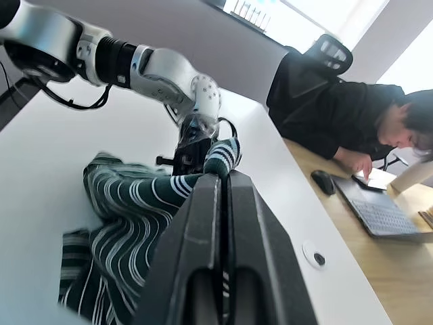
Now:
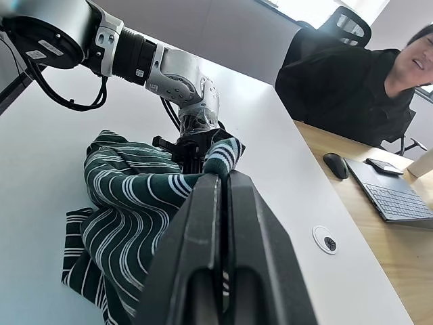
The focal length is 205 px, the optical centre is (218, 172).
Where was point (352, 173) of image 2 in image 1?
[338, 189]
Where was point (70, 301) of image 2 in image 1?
[67, 322]
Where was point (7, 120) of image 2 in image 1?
[5, 140]
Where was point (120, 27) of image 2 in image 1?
moved
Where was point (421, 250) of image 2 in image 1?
[405, 264]
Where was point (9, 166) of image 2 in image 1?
[6, 186]
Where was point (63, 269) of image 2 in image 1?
[61, 289]
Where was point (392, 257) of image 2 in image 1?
[377, 271]
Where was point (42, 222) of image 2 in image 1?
[39, 242]
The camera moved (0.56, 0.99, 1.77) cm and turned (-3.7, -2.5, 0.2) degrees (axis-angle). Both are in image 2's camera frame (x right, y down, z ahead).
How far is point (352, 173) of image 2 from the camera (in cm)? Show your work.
Match in image 1: (338, 189)
Lens distortion: small
Without the rotation = (338, 189) rotated by (3.7, 2.5, -0.2) degrees = (350, 176)
Disparity in y = 176 − 173 = 3 px, too small to triangulate
Estimated depth ≈ 72.9 cm
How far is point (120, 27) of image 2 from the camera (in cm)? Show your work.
Match in image 1: it moved, so can't triangulate
Estimated depth ≈ 24.7 cm
